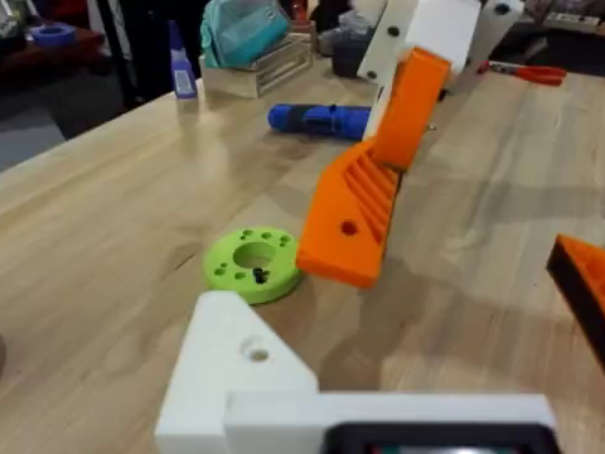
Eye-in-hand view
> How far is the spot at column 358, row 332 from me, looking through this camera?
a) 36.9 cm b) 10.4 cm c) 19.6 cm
a) 36.9 cm
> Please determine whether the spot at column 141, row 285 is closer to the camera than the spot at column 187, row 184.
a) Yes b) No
a) Yes
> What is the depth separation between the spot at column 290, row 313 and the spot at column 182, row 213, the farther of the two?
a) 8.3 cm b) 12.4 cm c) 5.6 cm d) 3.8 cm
b) 12.4 cm
